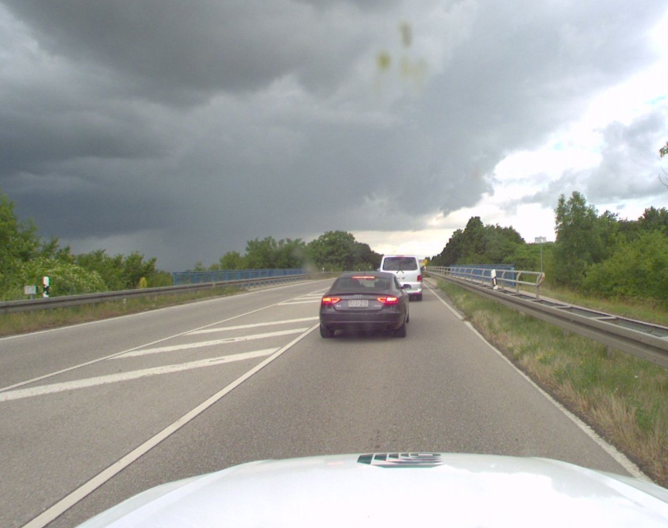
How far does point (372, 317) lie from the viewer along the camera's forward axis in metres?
9.95

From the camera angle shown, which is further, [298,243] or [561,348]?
[298,243]

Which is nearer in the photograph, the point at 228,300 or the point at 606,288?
the point at 606,288

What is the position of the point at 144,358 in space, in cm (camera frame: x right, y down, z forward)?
(-316, 159, 919)

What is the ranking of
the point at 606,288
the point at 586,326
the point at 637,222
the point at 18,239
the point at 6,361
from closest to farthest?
the point at 586,326, the point at 6,361, the point at 606,288, the point at 18,239, the point at 637,222

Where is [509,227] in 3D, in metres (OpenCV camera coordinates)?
(27.54, -5.51, 76.19)

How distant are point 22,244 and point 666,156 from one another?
2218 cm

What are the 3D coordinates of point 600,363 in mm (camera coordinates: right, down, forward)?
(3420, 1260, 6159)

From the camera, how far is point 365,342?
10.2 metres

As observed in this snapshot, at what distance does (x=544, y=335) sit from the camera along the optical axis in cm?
839

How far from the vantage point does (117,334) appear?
12572 mm

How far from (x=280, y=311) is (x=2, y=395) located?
11303 mm

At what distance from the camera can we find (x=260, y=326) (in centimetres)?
1343

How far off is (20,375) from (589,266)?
22046 mm

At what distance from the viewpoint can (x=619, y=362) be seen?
6.21 meters

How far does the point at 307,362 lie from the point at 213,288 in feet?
63.5

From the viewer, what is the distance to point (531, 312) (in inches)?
385

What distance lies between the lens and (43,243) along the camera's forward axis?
22.7 meters

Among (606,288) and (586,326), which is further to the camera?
(606,288)

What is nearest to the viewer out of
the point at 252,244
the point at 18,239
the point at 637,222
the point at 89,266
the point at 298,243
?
the point at 18,239

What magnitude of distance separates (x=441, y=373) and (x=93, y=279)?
55.0ft

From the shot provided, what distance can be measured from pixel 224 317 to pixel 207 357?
7163 mm

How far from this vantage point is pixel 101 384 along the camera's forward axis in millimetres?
7229
